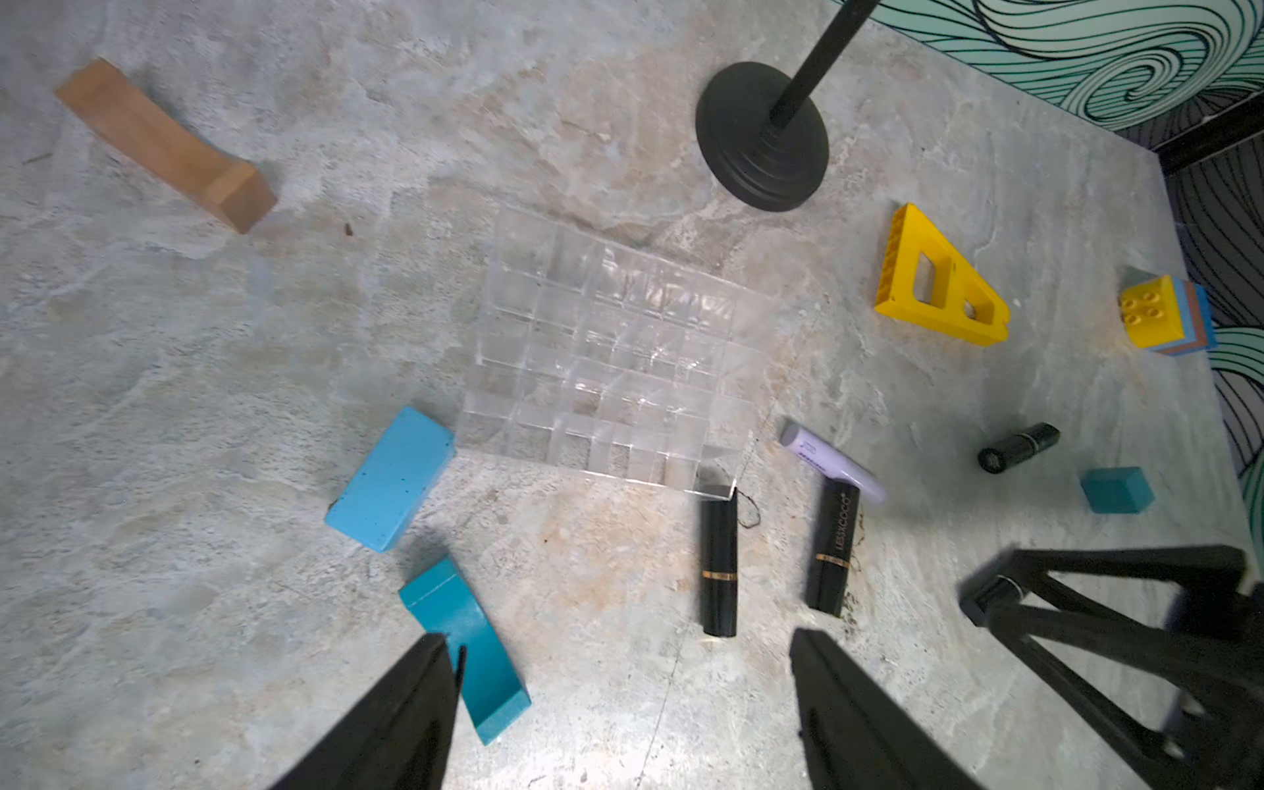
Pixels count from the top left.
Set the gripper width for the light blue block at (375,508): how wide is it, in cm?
3.0 centimetres
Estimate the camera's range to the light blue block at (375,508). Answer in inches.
7.7 inches
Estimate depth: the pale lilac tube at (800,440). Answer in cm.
29.3 centimetres
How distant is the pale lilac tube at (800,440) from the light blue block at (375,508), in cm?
24.7 centimetres
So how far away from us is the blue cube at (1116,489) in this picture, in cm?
37.7 centimetres
